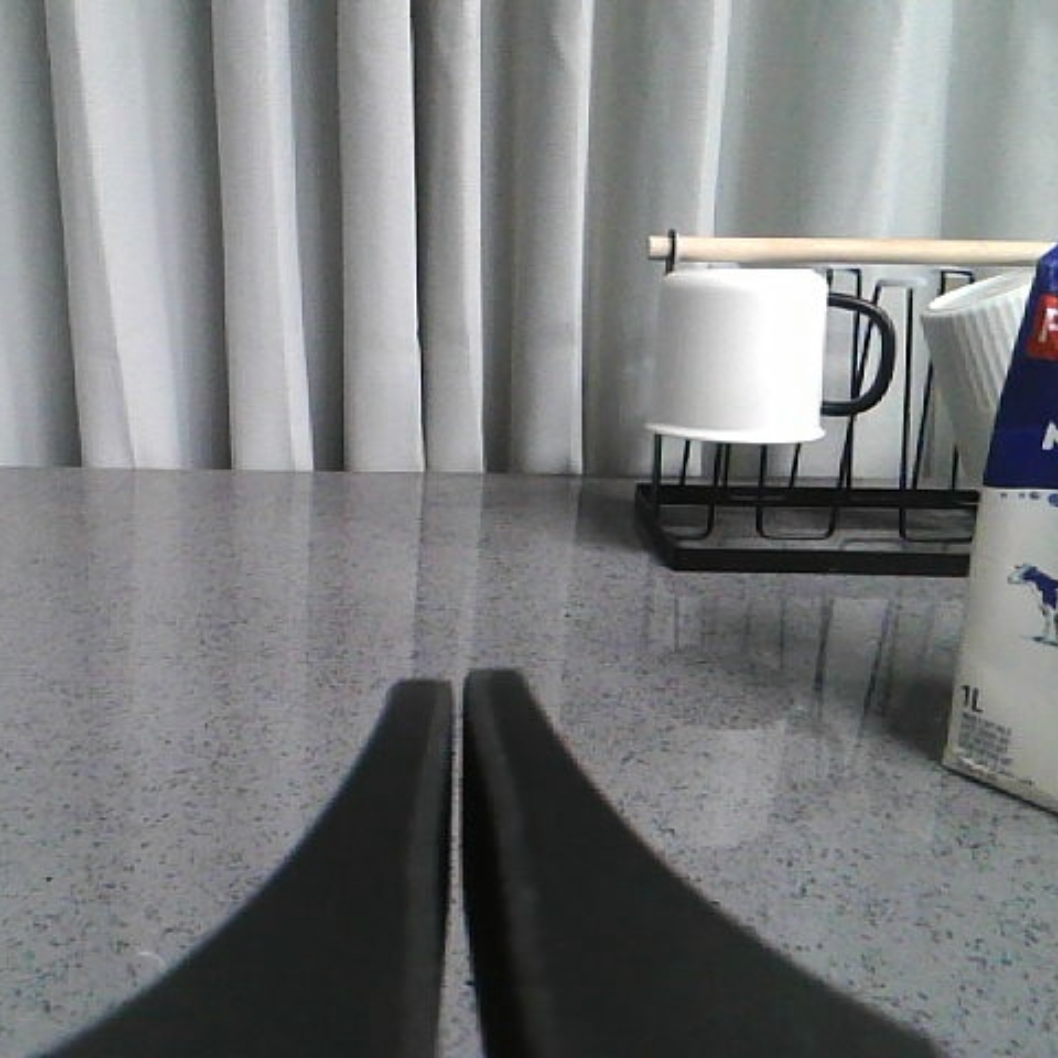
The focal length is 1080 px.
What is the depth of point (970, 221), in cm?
76.2
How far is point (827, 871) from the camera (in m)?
0.336
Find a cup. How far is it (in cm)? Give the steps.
Position in the image: (737, 375)
Opposite edges: (767, 442), (777, 270)
Span in pixels = √((777 − 767)² + (442 − 270)²) = 172 px
Physical span ≈ 8.7 cm
Distance from the camera = focal length × physical span / span in pixels = 1080 × 8.7 / 172 = 54.6 cm
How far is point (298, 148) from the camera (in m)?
0.749
